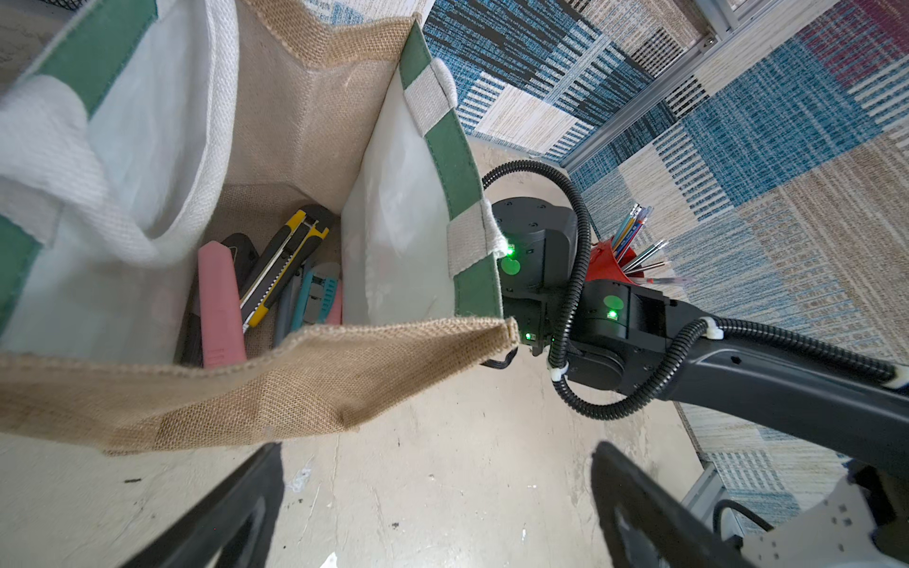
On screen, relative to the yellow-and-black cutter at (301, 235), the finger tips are lower.
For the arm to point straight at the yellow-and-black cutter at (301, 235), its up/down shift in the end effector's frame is 28 mm down.
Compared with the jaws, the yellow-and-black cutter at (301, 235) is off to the left.
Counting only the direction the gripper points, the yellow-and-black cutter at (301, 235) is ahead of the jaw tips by 255 mm.
